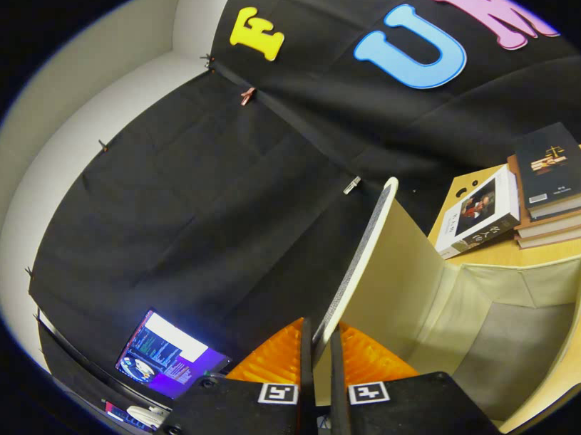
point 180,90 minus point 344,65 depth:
0.374 m
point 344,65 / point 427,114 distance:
0.361 m
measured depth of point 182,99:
1.020 m
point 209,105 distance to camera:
1.030 m
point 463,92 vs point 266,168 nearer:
point 463,92
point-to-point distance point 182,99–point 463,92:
1.271 m
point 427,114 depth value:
0.626 m
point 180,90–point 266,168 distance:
0.798 m
